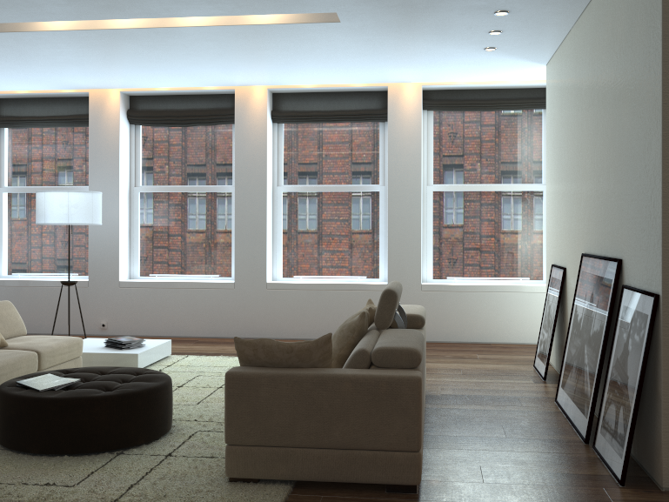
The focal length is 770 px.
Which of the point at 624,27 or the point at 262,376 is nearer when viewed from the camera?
the point at 262,376

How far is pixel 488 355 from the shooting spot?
8.10m

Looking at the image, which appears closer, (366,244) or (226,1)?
(226,1)

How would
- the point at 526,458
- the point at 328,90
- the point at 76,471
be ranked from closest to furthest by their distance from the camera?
1. the point at 76,471
2. the point at 526,458
3. the point at 328,90

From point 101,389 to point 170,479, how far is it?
3.03 ft

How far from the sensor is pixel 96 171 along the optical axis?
949cm

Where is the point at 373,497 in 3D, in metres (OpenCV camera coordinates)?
(0.19, 1.21, 3.83)

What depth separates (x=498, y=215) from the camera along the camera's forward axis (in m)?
9.21

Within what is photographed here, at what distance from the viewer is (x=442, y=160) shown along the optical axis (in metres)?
9.31

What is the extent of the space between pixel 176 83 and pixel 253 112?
3.18 feet

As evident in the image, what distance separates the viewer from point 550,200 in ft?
24.9

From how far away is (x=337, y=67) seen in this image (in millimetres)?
7955

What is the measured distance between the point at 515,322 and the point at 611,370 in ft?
14.3

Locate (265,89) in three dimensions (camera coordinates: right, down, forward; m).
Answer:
(-0.82, -1.94, 9.19)

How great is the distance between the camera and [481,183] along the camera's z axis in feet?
30.4

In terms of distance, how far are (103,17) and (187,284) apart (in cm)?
397

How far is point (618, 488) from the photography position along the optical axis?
3.95 meters

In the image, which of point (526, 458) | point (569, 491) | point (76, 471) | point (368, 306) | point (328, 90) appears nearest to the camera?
point (569, 491)

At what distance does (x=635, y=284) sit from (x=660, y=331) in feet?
1.75

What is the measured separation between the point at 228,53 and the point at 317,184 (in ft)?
8.41

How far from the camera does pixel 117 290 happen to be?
949cm

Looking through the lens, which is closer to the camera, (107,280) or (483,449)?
(483,449)

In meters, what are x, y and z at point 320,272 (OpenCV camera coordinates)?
(-0.17, 0.27, 9.50)
